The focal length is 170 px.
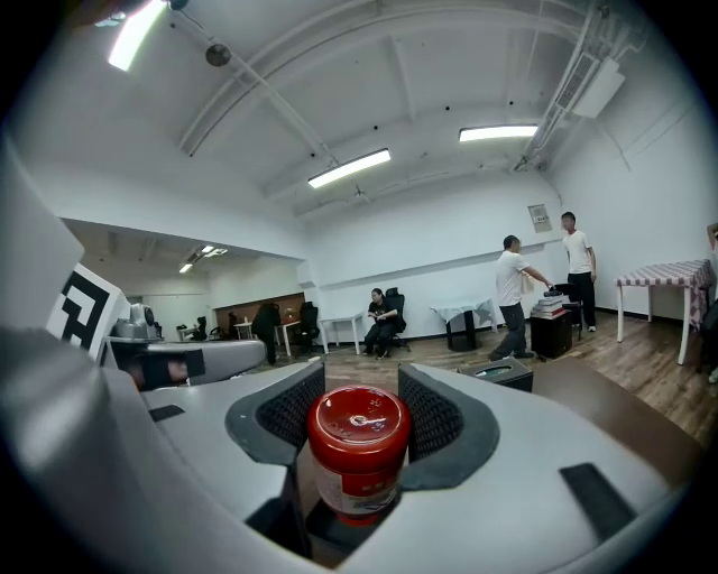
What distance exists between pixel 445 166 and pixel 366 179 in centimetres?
168.4

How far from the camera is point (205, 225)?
1926 mm

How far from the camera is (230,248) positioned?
2451 mm

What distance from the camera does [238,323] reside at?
5.69 m

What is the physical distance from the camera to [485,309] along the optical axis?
2.26 metres

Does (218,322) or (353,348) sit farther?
(218,322)

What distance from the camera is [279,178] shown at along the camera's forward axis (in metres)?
2.91

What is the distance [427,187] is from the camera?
10.889 feet

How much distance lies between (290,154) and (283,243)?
1.81m

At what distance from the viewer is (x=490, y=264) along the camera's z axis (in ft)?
9.64

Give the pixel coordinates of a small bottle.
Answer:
(357, 450)

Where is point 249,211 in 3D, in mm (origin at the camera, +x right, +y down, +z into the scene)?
(-2068, -1322, 2721)

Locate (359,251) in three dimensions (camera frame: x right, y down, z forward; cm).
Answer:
(-2.5, -70.6, 389.9)

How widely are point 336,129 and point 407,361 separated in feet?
12.69

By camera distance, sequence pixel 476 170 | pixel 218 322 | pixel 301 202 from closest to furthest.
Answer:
pixel 476 170
pixel 301 202
pixel 218 322

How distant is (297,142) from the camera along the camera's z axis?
2216 millimetres

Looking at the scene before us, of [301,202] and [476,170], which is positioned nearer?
[476,170]

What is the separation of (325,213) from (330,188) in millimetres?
798
